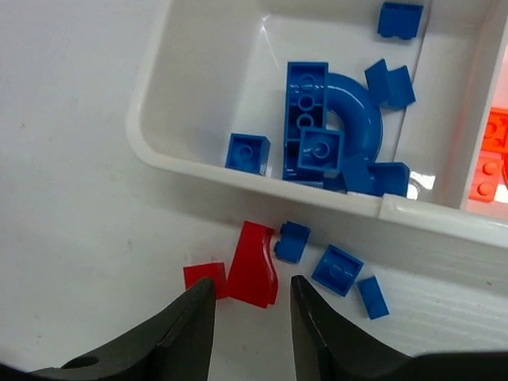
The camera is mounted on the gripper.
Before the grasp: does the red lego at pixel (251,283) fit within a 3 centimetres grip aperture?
Yes.
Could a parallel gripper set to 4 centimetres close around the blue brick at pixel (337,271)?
Yes.
